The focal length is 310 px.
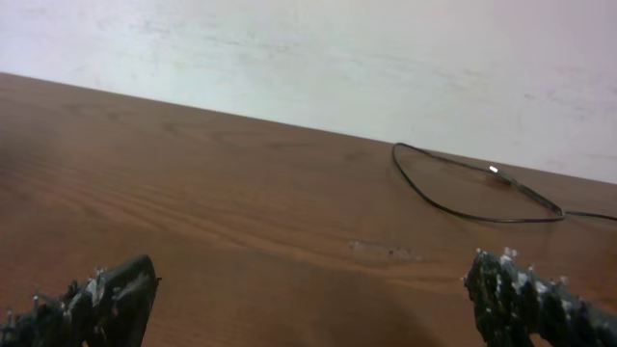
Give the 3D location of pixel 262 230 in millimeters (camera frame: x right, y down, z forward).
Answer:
(-49, 67, 357)

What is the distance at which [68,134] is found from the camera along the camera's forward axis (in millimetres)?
492

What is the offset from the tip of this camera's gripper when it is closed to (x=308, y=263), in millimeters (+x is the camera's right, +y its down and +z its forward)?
(3, 60, 229)

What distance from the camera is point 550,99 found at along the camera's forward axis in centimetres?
52.4

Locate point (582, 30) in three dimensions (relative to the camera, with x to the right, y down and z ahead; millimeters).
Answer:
(420, -214, 470)

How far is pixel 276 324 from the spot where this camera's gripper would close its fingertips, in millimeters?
194

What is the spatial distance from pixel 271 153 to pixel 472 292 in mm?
439

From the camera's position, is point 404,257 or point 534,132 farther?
point 534,132

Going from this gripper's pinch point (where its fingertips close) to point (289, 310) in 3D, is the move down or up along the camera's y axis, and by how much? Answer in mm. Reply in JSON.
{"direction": "down", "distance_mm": 88}

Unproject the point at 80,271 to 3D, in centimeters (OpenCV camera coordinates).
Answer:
(-20.7, 9.1, 28.4)

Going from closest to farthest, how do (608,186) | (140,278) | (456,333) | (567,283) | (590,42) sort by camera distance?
(140,278), (456,333), (567,283), (590,42), (608,186)

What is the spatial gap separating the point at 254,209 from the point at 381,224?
0.158 m

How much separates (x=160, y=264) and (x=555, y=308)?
1.021 feet

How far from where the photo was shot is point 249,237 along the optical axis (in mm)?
346

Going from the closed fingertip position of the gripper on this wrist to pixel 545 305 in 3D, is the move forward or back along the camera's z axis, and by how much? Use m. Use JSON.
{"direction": "back", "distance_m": 0.030}

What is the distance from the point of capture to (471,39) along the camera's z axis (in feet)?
1.648

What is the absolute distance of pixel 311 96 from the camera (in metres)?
0.599

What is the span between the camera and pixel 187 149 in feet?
1.617

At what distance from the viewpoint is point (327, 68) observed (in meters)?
0.567

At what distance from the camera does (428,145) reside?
0.603 metres

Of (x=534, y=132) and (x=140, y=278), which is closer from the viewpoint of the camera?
(x=140, y=278)

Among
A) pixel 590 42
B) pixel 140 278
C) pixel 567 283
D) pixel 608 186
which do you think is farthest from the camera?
pixel 608 186

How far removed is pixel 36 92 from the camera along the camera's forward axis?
0.624 metres

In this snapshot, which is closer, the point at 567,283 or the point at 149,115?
the point at 567,283

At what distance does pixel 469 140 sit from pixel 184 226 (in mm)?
515

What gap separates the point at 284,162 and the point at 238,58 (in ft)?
0.784

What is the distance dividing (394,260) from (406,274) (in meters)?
0.019
